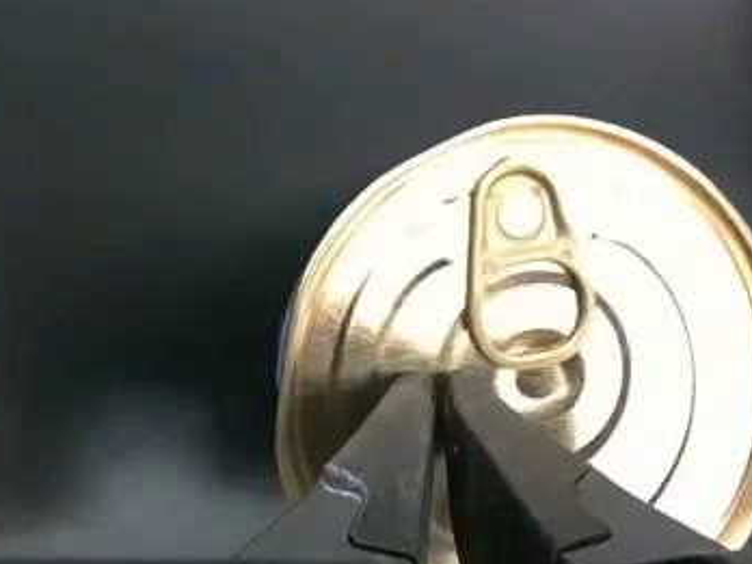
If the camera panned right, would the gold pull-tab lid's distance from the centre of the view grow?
no
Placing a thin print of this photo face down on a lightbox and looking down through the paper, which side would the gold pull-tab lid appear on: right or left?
left
